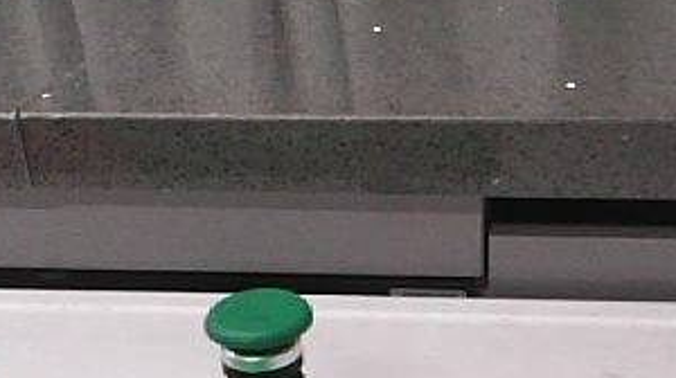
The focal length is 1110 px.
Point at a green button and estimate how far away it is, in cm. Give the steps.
Pixel: (258, 320)
Edges: (206, 320), (312, 320)
Apparent span = 312 - 206 = 106 px
Actual span ≈ 3.7 cm
Distance from the camera = focal length * actual span / apparent span = 1110 * 3.7 / 106 = 38.7 cm
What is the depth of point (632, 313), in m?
0.539
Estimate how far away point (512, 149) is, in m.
0.512
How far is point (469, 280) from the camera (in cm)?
56.8
